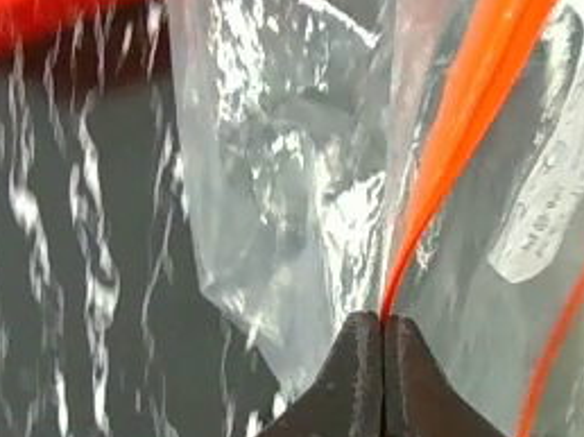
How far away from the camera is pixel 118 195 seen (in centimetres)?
44.5

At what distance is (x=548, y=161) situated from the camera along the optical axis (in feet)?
0.964

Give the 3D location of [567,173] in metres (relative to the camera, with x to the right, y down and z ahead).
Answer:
(0.092, -0.015, 0.290)

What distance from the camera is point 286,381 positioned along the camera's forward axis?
37.8 cm

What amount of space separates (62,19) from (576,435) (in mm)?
316

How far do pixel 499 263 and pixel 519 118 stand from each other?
0.169ft

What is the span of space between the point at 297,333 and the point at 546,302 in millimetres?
113

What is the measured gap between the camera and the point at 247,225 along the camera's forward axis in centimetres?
38.0

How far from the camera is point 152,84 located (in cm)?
42.5

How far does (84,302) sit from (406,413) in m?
0.387

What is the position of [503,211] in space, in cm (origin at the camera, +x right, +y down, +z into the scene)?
(7.5, -0.2, 30.6)

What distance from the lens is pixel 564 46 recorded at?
0.288m

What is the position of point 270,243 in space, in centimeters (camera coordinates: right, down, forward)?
(-0.8, 1.0, 37.3)

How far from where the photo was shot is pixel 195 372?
0.415m

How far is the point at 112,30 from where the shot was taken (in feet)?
1.453

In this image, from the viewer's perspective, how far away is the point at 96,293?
461 millimetres
